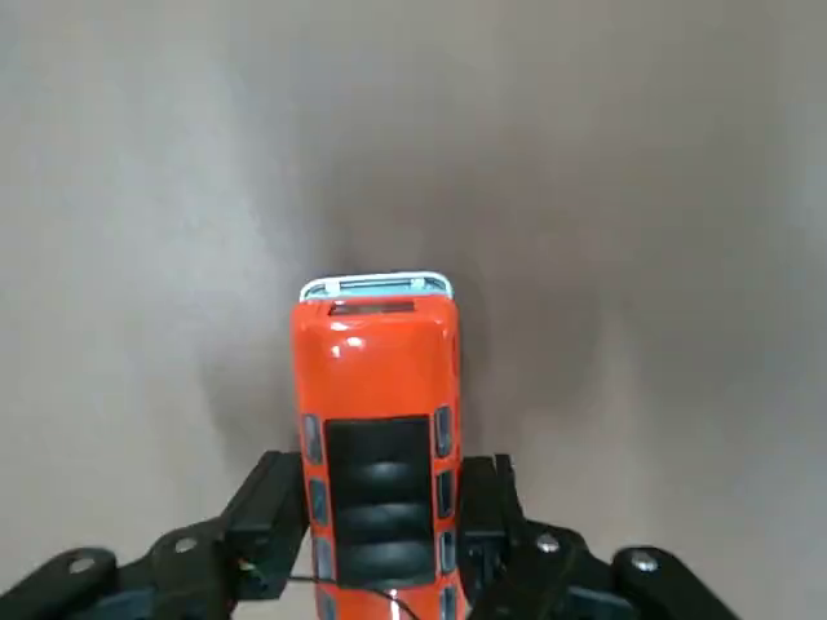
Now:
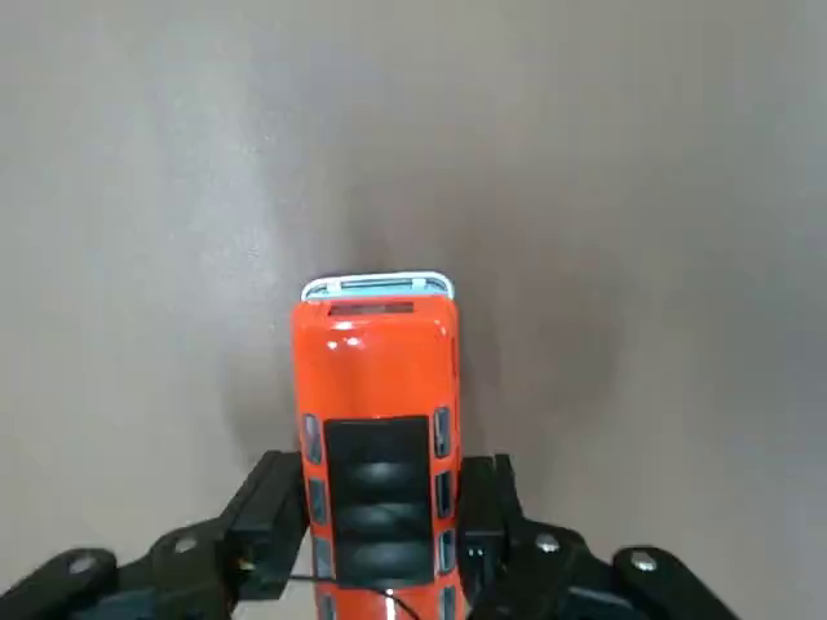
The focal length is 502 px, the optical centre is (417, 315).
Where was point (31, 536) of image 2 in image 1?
out of view
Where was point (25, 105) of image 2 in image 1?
[199, 486]
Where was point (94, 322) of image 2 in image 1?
out of view
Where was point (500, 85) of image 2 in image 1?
[599, 434]
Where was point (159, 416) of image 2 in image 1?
out of view
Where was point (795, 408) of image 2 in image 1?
out of view
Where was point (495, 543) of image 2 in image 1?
on the gripper
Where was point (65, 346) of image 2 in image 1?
out of view
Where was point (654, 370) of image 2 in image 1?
out of view
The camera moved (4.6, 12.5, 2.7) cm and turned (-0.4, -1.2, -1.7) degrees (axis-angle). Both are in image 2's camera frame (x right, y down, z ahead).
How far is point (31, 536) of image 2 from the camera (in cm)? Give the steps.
Match in image 1: out of view, so can't triangulate
Depth by eye ≈ 17.8 cm
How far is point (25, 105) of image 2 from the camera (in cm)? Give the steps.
Match in image 1: (199, 486)
Lens distortion: small
Without the rotation = (199, 486) rotated by (0.4, 1.2, 1.7) degrees = (207, 474)
Disparity in y = 474 - 105 = 369 px
Pixels from centre = 474 - 315 = 159 px
Depth = (focal length * move down - pixels from centre * move ahead) / disparity = (502 * 12.5 - 159 * 2.7) / 369 = (6275 - 429.3) / 369 = 5845.7 / 369 = 15.8 cm
